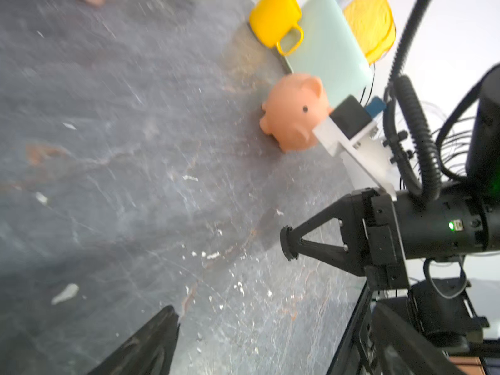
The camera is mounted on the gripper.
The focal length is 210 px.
Query: Measure how far the peach-tan piggy bank sits above or below the gripper's centerline in the wrist view. I need it in inches.
Result: 2.0 up
Query: Given the gripper's current pointing direction, how far ahead of the fingertips is the peach-tan piggy bank in inches? Just the number.
Result: 9.9
Query: Do we move right or left to line up with the peach-tan piggy bank?
Result: right
